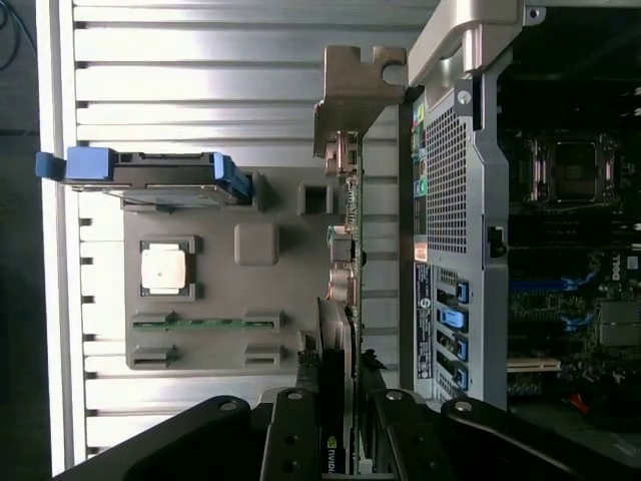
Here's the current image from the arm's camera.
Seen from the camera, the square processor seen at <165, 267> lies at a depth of 38.5 centimetres.
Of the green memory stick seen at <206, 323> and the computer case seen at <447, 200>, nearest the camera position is the computer case.
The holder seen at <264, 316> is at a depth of 38.7 centimetres.
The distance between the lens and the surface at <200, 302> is 40.2 centimetres.
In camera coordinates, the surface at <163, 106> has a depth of 40.6 centimetres.
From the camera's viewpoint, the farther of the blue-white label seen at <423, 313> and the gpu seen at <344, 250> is the blue-white label.
